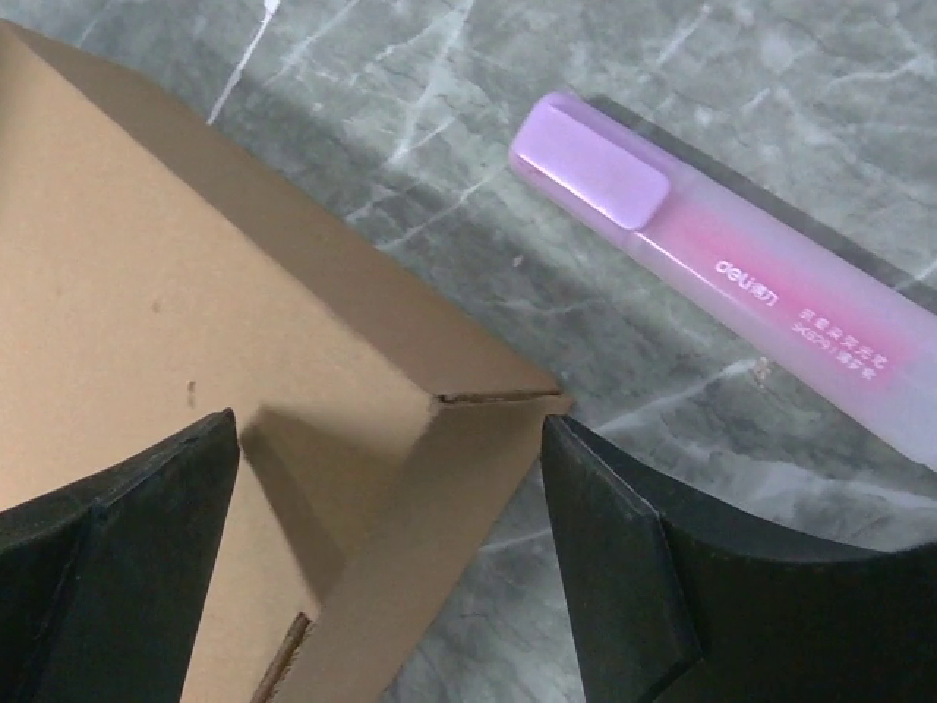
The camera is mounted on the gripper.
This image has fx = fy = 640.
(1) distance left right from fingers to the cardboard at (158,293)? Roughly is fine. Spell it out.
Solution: left by sixty-seven millimetres
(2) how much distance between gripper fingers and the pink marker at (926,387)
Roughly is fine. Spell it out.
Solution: one hundred five millimetres
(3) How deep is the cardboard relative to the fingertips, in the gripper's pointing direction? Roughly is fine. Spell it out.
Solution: forty-five millimetres
